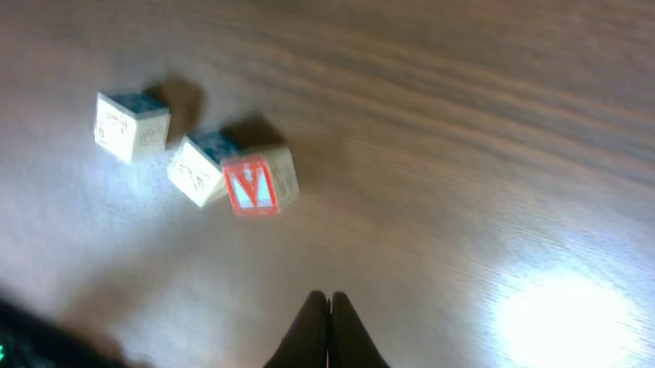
The 3D distance between the spot at pixel column 586, row 292 and the spot at pixel column 262, row 189 comes to 18 cm.
The vector from the spot at pixel column 218, row 281 to the spot at pixel column 536, row 40 has a length of 25 cm.
Depth comparison of the spot at pixel column 218, row 281 and the spot at pixel column 586, row 292: the farther is the spot at pixel column 218, row 281.
The direct distance between the spot at pixel column 139, row 286 and the spot at pixel column 139, row 234 works out to 6 cm.
